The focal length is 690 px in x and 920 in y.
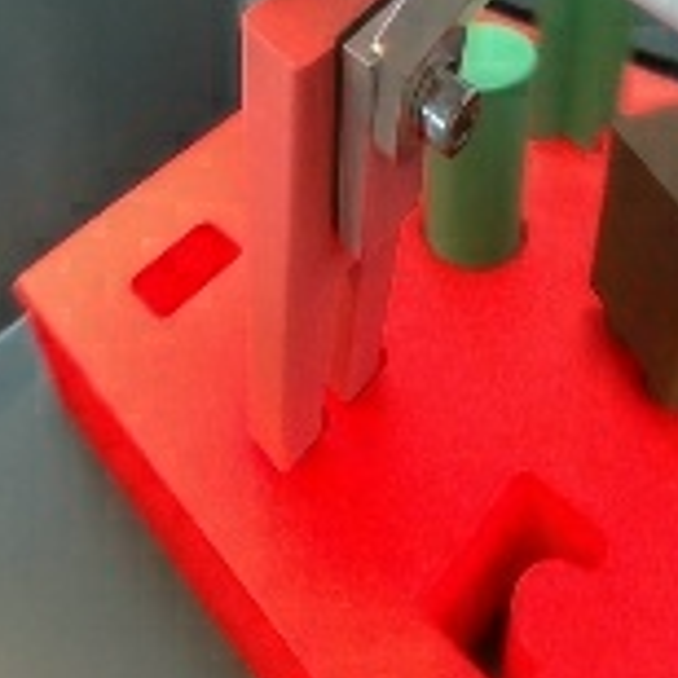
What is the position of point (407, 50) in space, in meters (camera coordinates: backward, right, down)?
(-0.113, 0.011, -0.036)

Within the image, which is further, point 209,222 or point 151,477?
point 209,222

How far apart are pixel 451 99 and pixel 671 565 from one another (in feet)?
0.337

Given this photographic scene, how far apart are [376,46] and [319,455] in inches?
3.80

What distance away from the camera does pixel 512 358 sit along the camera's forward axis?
0.204 meters

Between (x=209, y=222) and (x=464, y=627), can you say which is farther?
(x=209, y=222)

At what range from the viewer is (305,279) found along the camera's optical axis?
15.0 centimetres

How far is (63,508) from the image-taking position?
0.249m

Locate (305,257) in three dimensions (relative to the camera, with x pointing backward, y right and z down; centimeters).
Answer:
(-14.6, -0.7, -1.3)

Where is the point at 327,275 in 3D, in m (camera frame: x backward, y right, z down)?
(-0.155, -0.003, -0.011)

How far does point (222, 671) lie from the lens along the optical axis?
210mm

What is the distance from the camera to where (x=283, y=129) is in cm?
12.4

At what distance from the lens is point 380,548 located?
172 millimetres

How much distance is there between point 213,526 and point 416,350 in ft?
0.236

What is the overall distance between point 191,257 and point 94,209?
0.100 m

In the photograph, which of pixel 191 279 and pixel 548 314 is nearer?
pixel 548 314

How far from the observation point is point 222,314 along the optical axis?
0.225 m

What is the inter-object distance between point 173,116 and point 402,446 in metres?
0.218

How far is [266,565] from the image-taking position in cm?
17.2

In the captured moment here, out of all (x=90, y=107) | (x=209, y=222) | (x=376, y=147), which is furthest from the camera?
(x=90, y=107)

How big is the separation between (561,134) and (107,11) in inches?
8.12

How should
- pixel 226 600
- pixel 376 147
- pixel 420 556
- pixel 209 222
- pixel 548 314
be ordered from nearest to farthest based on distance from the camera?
pixel 376 147 < pixel 420 556 < pixel 226 600 < pixel 548 314 < pixel 209 222

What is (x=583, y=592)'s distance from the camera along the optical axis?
0.162 metres
